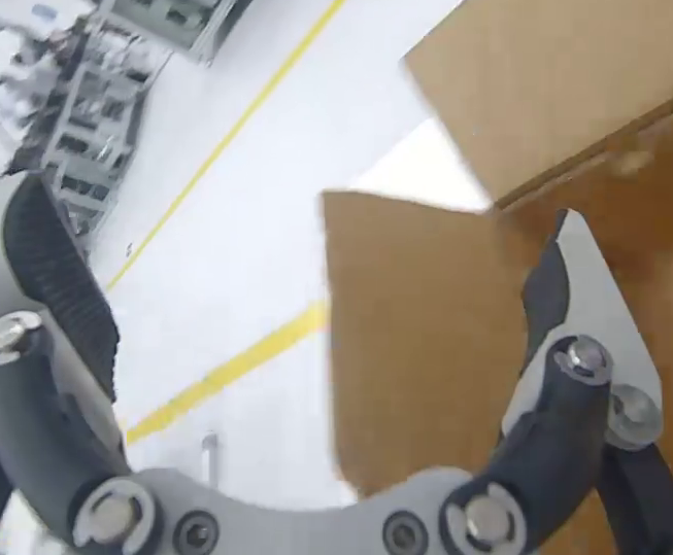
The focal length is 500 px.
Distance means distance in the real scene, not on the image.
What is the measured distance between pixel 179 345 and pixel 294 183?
1077 mm

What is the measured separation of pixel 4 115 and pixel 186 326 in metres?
3.436

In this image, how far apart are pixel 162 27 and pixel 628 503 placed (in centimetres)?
376.0

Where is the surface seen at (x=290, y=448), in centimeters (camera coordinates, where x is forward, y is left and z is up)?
(169.2, 15.1, -54.5)

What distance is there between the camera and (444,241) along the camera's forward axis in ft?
0.976

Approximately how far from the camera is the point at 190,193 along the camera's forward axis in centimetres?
301.5

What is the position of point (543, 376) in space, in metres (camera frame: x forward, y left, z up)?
(0.086, -0.034, -0.016)

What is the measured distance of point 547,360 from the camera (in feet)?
0.286

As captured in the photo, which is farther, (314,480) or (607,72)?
(314,480)

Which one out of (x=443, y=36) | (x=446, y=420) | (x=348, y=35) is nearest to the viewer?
(x=446, y=420)

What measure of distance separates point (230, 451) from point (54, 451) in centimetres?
202.9

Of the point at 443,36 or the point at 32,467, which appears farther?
the point at 443,36

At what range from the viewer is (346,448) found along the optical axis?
23.3 centimetres

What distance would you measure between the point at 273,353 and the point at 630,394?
1.853 m

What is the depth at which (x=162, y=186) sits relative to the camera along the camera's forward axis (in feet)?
11.545

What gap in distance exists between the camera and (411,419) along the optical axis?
9.64 inches

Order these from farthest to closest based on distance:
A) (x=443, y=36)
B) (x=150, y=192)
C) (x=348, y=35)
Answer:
(x=150, y=192) > (x=348, y=35) > (x=443, y=36)

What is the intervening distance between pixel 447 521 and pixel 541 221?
292 mm

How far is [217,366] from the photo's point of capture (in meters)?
2.200

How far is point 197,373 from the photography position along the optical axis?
7.646 feet

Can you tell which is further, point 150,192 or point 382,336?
point 150,192

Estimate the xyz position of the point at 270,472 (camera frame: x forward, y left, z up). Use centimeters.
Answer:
(173.7, 22.0, -63.6)

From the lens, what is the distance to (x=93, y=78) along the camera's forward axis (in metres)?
4.614
